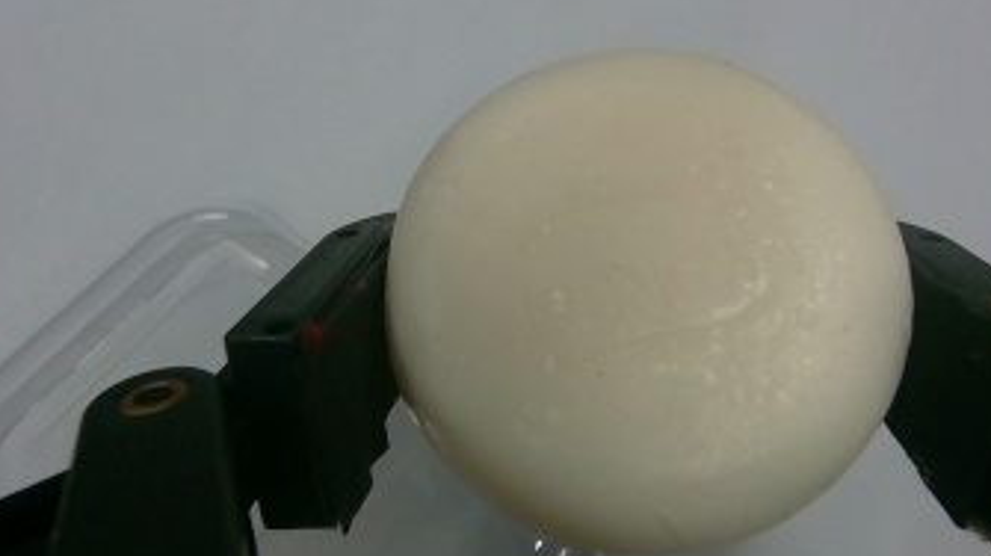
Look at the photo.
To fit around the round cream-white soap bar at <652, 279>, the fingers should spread 62 mm.
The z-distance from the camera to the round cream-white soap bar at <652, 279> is 72 mm.
